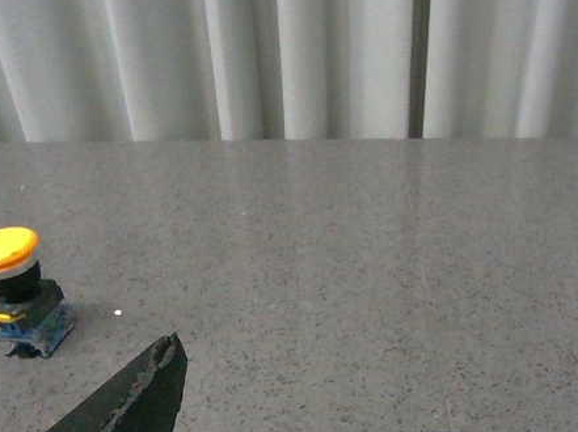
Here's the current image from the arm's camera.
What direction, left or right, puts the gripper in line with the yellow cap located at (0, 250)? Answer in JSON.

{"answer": "left"}

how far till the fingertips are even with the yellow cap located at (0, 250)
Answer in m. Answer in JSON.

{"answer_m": 0.172}

